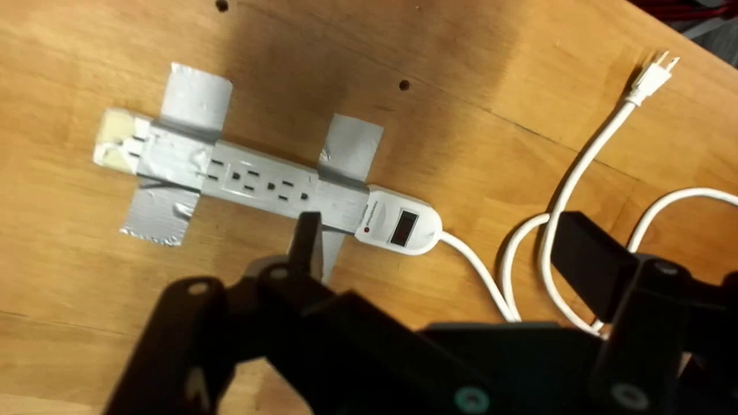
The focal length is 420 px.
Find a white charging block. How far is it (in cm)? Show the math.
Position in the image: (400, 226)
Endpoints: (393, 251), (408, 196)
Apparent size = √((408 - 393)² + (251 - 196)²) = 57 px
Actual size ≈ 5.3 cm
Distance from the camera = focal length · actual size / apparent size = 420 · 5.3 / 57 = 39.1 cm
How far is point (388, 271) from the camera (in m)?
0.429
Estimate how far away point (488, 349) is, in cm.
8.8
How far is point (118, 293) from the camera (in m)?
0.373
